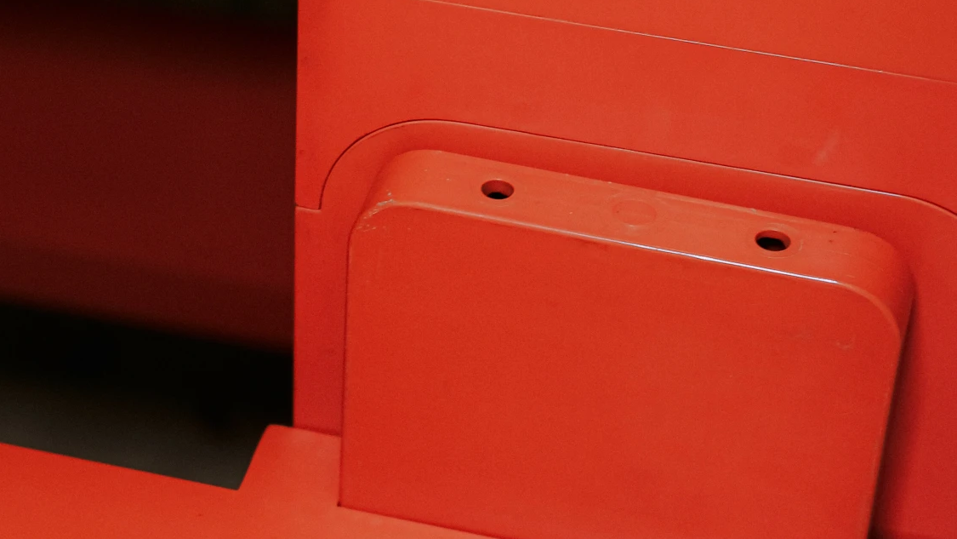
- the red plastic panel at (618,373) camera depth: 112.9 centimetres
